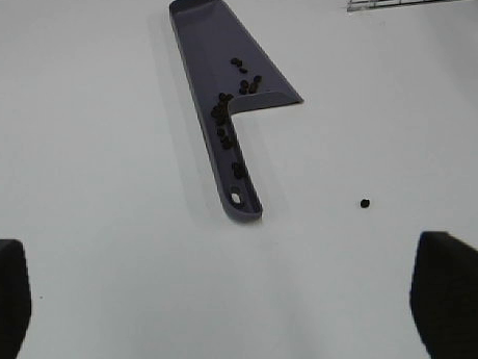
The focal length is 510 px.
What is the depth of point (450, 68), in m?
0.563
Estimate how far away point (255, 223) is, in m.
0.429
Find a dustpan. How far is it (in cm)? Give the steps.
Pixel: (205, 28)
Edges: (197, 115), (293, 88)
Apparent size = sqrt((293 - 197)^2 + (115 - 88)^2) = 100 px
Physical size: about 10.6 cm
Depth = focal length * physical size / apparent size = 510 * 10.6 / 100 = 54.1 cm
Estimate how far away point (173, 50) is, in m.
0.570
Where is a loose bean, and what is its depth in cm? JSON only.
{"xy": [365, 204], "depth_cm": 44.0}
